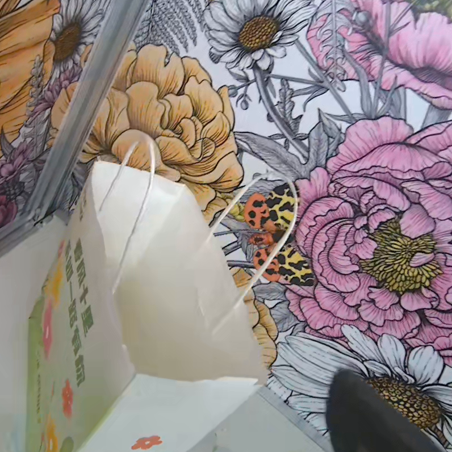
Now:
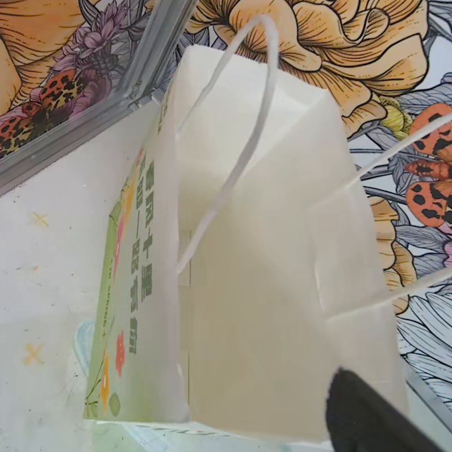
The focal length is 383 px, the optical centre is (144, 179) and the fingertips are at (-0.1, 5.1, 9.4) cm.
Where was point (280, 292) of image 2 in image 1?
[180, 331]
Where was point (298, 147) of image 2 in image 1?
[173, 225]
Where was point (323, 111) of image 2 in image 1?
[186, 198]
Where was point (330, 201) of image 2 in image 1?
[199, 254]
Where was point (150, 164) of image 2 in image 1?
[76, 244]
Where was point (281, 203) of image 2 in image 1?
[170, 267]
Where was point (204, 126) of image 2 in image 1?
[110, 218]
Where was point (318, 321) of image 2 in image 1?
[207, 336]
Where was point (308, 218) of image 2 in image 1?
[189, 271]
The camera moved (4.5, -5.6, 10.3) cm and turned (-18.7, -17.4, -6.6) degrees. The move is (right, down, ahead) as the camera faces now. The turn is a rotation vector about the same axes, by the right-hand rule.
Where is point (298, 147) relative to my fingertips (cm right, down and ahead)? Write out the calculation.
In image 1: (173, 225)
Lens distortion: small, but non-square pixels can throw off triangulation
Depth by eye ≈ 30.3 cm
Right of the camera ≈ 12.2 cm
Down from the camera ≈ -2.3 cm
From the fingertips = (right, down, depth) - fingertips = (12.2, -2.3, 30.3) - (-0.1, 5.1, 9.4) = (12.3, -7.4, 20.9) cm
Between the fingers? no
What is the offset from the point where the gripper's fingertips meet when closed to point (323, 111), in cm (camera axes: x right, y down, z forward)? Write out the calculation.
In image 1: (186, 198)
Lens distortion: small, but non-square pixels can throw off triangulation
Depth by eye ≈ 28.2 cm
Right of the camera ≈ 13.2 cm
Down from the camera ≈ -4.7 cm
From the fingertips = (right, down, depth) - fingertips = (13.2, -4.7, 28.2) - (-0.1, 5.1, 9.4) = (13.3, -9.8, 18.8) cm
Between the fingers? no
